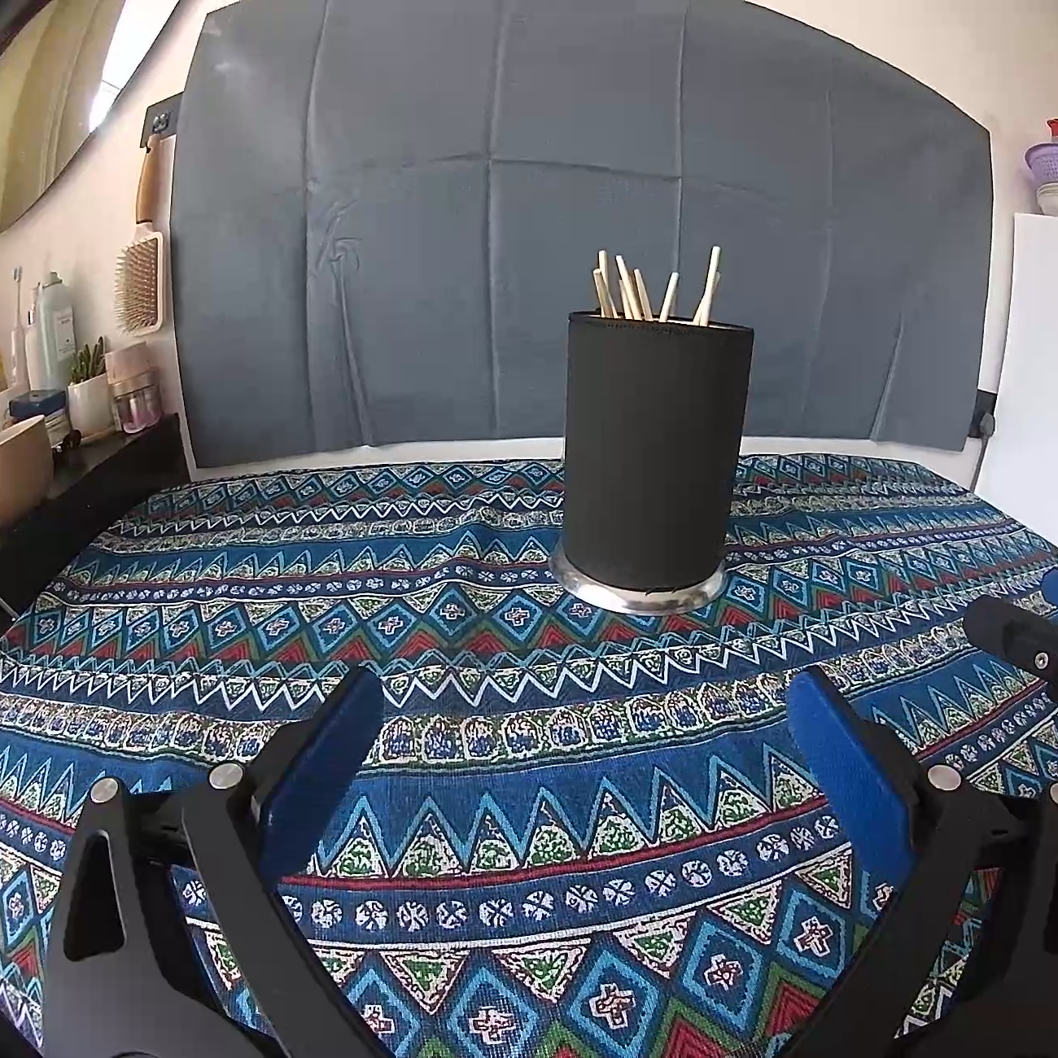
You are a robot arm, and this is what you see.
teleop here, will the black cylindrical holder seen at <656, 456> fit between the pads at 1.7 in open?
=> Nope
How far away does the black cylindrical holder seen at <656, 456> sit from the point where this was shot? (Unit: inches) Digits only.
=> 10.0
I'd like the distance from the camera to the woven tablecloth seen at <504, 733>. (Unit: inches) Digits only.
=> 8.1
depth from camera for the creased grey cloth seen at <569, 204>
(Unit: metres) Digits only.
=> 0.439
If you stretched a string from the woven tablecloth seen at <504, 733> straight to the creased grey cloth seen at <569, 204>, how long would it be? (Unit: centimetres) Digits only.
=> 48.5
